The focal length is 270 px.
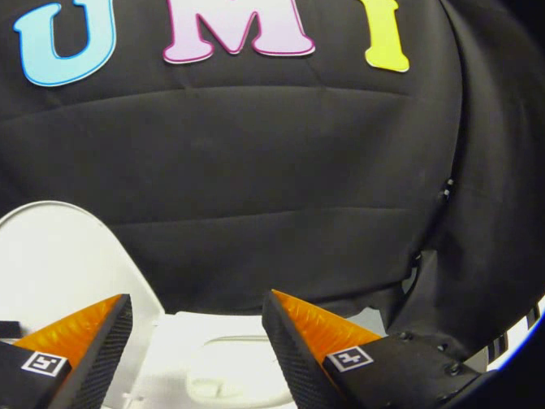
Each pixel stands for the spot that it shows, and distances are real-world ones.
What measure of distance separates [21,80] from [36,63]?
70 mm

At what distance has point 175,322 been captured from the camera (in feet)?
1.744

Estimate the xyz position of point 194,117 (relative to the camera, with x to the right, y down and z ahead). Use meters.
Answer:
(-0.170, -0.230, 0.563)

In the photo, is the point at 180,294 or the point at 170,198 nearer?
the point at 170,198

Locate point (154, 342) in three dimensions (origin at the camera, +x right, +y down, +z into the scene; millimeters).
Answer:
(-229, 352, 466)

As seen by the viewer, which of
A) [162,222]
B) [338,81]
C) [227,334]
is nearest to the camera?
[227,334]

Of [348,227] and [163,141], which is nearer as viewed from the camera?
[163,141]

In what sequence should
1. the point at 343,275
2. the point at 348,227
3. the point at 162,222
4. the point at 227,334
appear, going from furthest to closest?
the point at 343,275
the point at 348,227
the point at 162,222
the point at 227,334

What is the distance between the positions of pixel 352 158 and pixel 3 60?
3.360 ft

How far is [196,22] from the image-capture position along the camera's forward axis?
447 mm

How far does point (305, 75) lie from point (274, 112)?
0.439ft

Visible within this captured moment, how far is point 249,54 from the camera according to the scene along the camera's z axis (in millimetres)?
515

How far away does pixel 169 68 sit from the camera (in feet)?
1.606

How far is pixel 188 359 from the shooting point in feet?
1.479

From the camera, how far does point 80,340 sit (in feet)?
0.255

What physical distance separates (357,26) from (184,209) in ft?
2.432

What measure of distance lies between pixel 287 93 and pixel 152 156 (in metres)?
0.373

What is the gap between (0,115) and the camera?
396mm

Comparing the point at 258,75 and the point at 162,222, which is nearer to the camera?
the point at 258,75

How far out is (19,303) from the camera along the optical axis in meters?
0.191

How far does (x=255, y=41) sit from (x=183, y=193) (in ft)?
1.530

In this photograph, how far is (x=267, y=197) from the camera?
0.712 meters

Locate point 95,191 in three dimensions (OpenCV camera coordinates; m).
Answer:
(-0.462, -0.037, 0.590)
